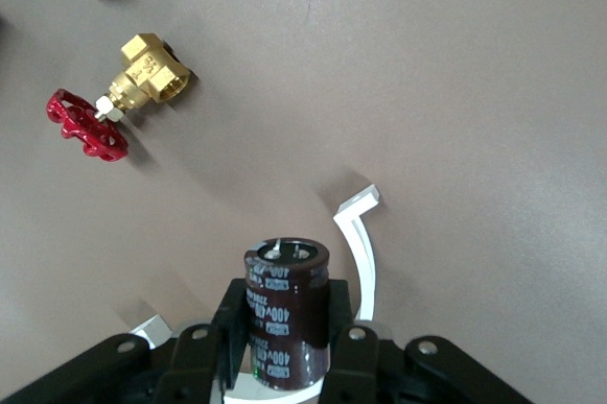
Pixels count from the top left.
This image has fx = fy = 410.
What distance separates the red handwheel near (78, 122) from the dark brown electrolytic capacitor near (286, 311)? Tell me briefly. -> roughly 16.7cm
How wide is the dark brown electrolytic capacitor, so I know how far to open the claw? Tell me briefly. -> About 2.7cm, judging by the image.
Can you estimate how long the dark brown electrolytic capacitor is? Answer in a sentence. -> It's about 5.1cm long.
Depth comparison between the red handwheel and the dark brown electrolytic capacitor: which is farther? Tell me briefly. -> The red handwheel, I'd say.
